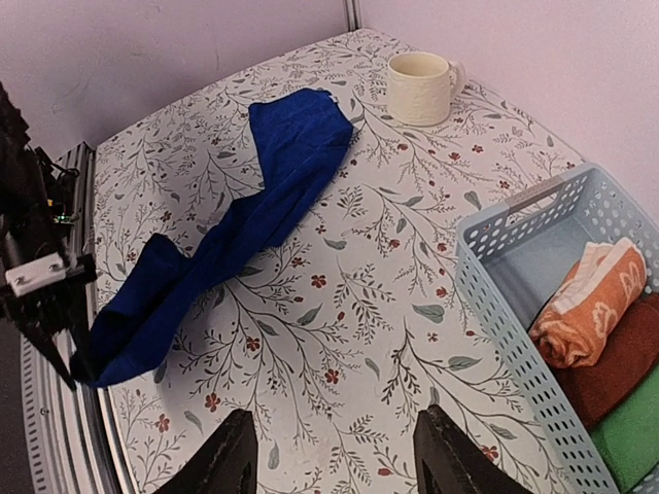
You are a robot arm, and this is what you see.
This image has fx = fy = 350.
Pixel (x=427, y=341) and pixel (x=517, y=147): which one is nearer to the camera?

pixel (x=427, y=341)

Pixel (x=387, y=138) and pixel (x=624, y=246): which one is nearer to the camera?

pixel (x=624, y=246)

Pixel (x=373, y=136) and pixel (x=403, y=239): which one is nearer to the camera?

pixel (x=403, y=239)

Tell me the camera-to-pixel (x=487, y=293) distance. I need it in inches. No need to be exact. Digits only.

11

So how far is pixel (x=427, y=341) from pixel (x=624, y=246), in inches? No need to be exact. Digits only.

9

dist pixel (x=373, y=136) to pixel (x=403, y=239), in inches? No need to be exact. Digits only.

7

